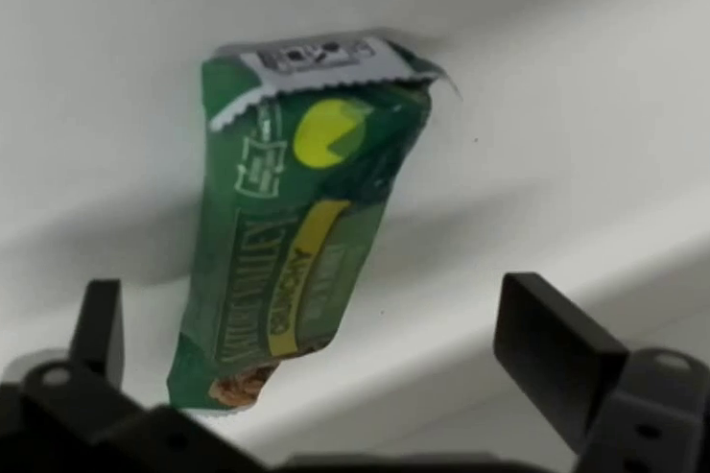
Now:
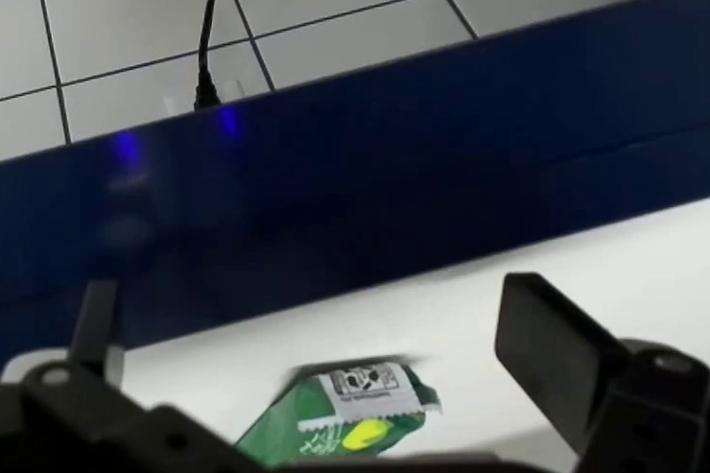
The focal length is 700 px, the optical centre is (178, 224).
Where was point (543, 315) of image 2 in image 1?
on the gripper
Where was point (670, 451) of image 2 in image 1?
on the gripper
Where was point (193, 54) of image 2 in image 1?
out of view
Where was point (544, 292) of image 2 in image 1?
on the gripper
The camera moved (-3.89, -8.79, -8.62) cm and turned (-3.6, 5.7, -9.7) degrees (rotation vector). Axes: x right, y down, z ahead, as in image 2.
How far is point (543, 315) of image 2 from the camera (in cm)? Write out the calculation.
In image 1: it moves with the camera, so can't triangulate
Estimated depth ≈ 13.7 cm
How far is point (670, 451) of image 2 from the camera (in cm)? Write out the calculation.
In image 1: it moves with the camera, so can't triangulate
Estimated depth ≈ 8.4 cm
